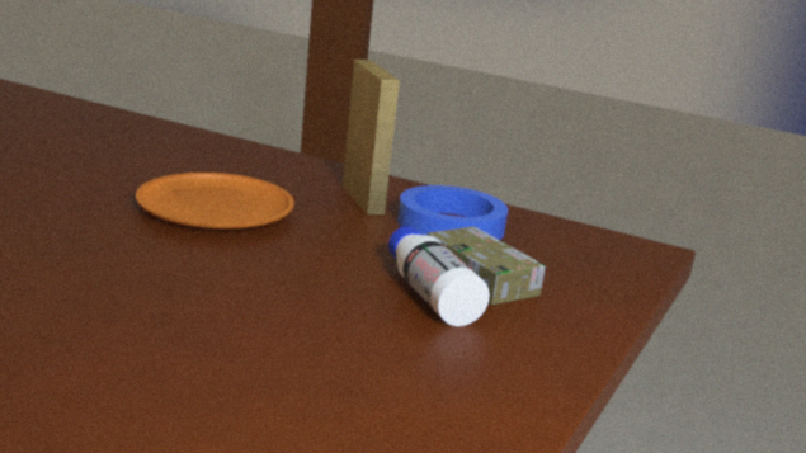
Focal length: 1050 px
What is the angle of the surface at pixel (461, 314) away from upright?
0°
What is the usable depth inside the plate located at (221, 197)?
0.8 cm
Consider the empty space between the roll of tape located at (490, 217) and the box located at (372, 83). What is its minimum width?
1.5 cm
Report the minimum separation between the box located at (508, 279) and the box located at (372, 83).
11.3 cm
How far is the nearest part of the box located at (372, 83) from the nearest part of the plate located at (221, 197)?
7.0 cm
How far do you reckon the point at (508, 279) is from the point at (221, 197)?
31.4 cm
